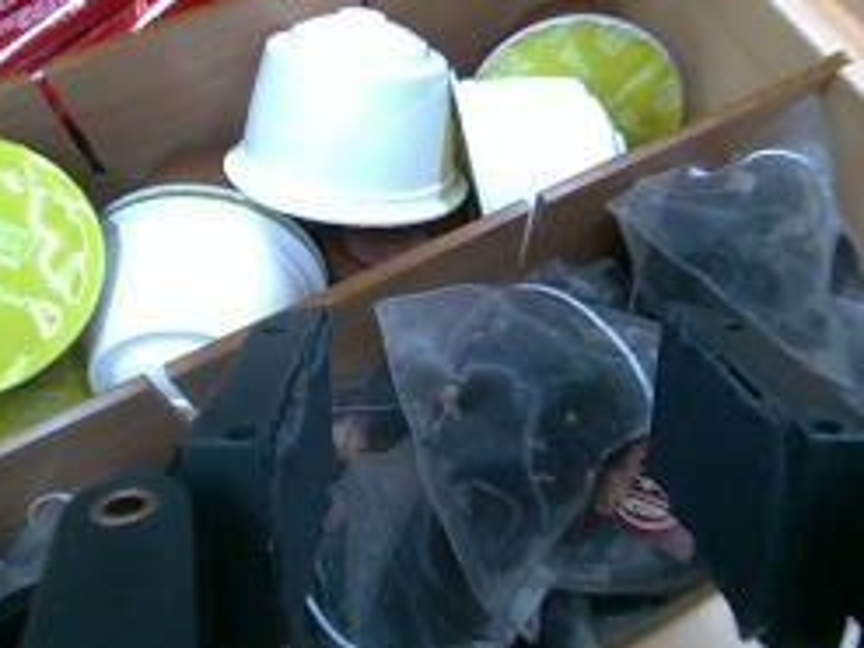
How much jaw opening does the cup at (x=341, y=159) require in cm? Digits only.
4.2
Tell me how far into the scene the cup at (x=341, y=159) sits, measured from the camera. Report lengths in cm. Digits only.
14.7
